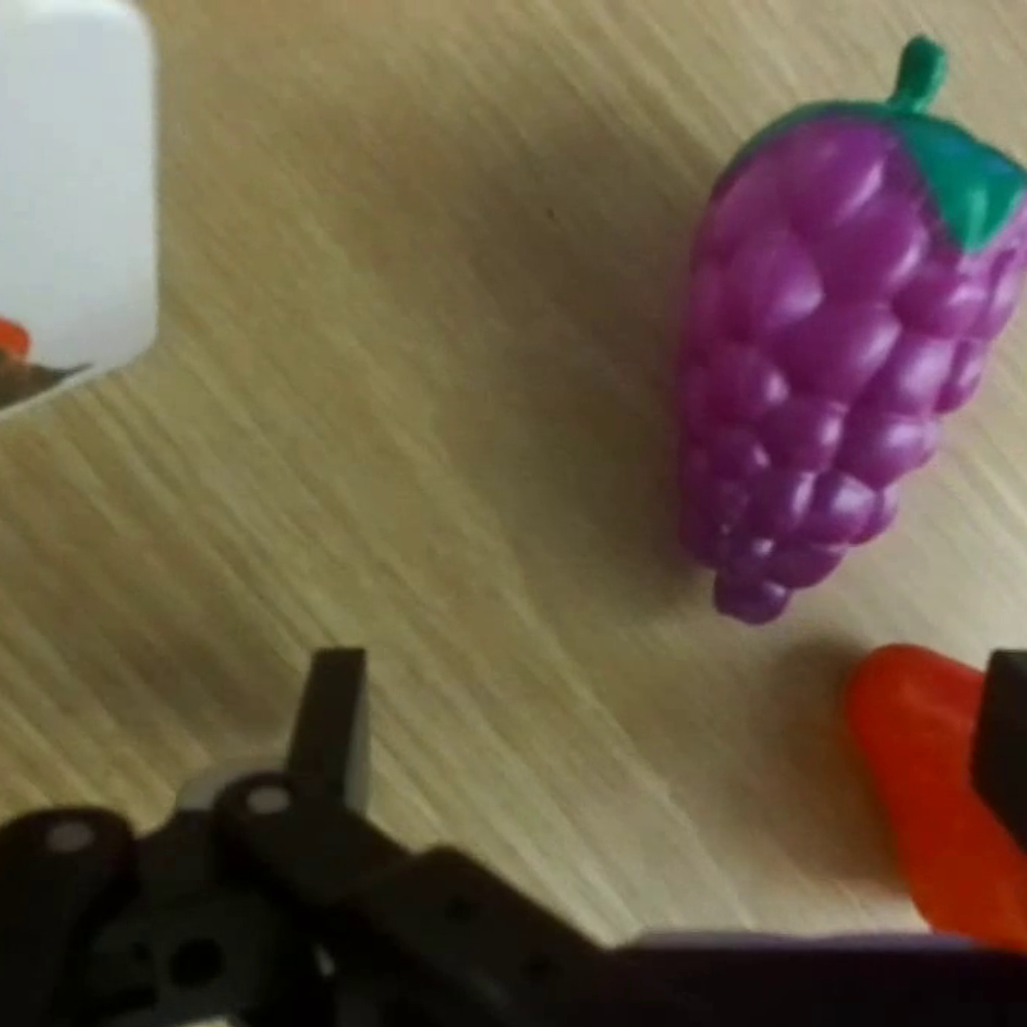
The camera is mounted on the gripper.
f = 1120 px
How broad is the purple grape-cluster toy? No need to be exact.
~45 mm
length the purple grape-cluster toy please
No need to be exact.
~68 mm
